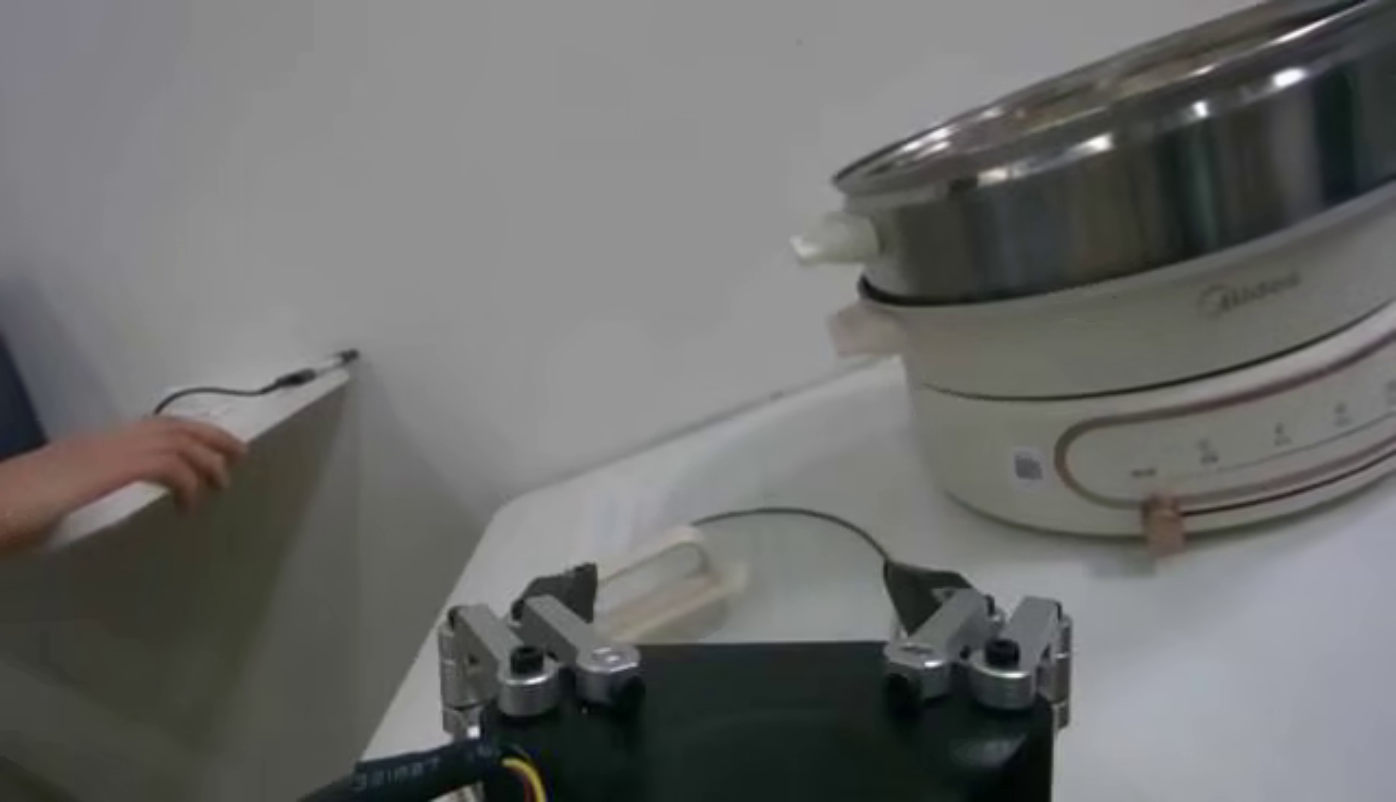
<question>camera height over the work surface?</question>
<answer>roughly 25.2 cm</answer>
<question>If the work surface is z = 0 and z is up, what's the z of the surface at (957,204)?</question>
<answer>roughly 19.4 cm</answer>
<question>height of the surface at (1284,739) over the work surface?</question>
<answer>roughly 0.0 cm</answer>
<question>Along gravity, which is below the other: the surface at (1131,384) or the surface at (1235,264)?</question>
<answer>the surface at (1131,384)</answer>
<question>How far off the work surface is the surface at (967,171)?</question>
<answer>roughly 20.7 cm</answer>
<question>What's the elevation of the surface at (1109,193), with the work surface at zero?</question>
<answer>roughly 18.1 cm</answer>
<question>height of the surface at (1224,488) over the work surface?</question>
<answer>roughly 3.6 cm</answer>
